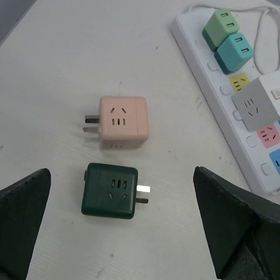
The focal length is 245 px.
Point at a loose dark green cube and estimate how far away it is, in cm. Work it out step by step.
Location: (112, 190)
Opposite edges: (84, 188), (135, 193)
Size in the image = sqrt((135 - 84)^2 + (193 - 188)^2) = 51 px
Real size ≈ 5.5 cm
Depth = focal length * real size / size in the image = 245 * 5.5 / 51 = 26.4 cm
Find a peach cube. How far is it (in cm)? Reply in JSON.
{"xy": [123, 124], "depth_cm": 28.4}
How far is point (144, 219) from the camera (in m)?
0.312
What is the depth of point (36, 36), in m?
0.360
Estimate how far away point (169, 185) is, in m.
0.331
